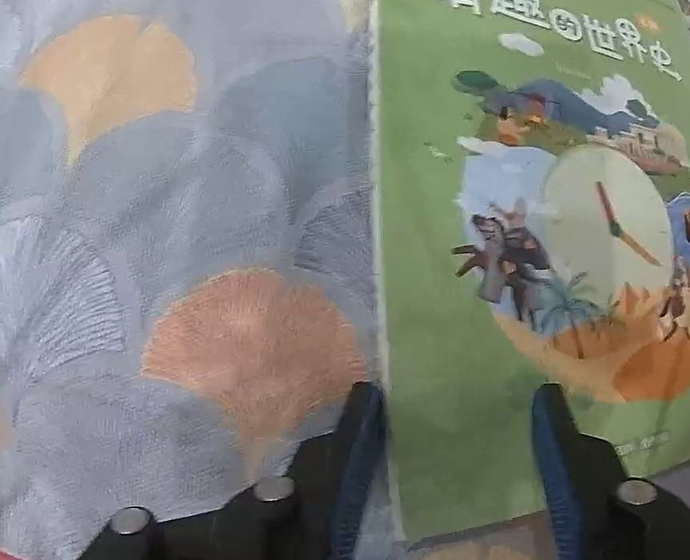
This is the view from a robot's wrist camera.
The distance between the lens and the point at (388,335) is 12.6 centimetres.
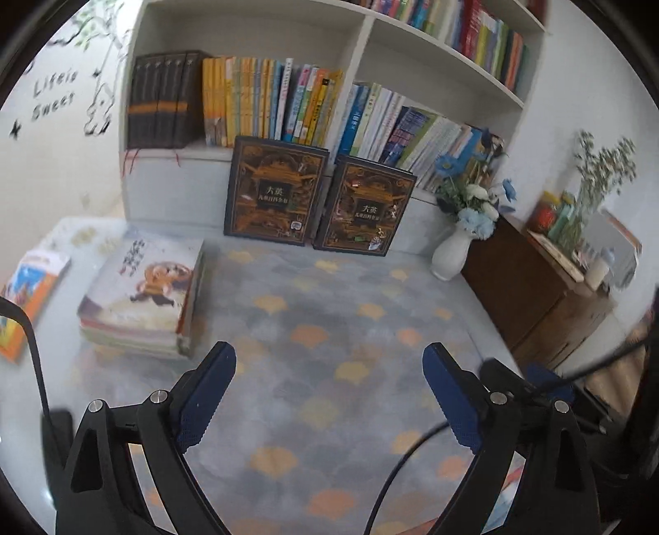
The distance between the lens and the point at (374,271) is 60.0 centimetres.
